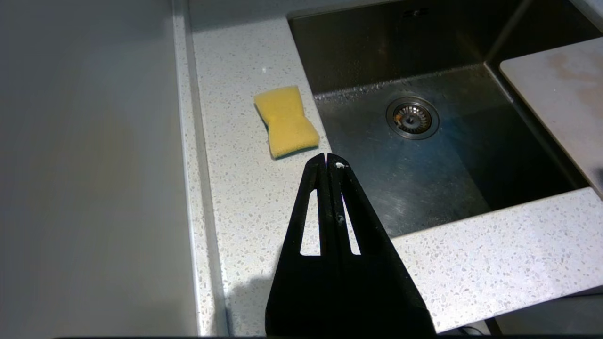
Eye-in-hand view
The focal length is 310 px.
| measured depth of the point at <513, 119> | 0.674 m. |
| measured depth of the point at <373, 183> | 0.622 m. |
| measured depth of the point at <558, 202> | 0.356 m. |
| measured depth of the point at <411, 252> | 0.331 m. |
